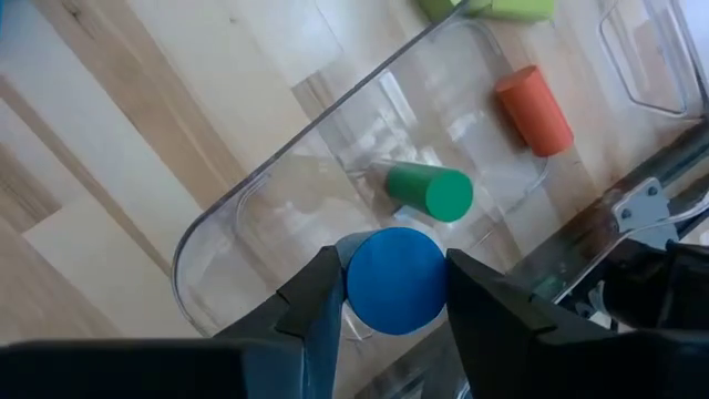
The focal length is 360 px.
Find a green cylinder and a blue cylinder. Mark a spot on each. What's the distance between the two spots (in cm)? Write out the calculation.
Green cylinder: pixel (427, 190), depth ≈ 19.7 cm
Blue cylinder: pixel (396, 276), depth ≈ 9.6 cm
Offset across the image ≈ 3.7 cm
Depth offset = 19.7 − 9.6 = 10.1 cm
Straight-line distance = √(offset across the image² + depth offset²) = √(3.7² + 10.1²) = 10.8 cm
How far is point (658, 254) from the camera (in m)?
0.226
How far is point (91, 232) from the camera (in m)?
0.214
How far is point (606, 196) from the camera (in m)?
0.310
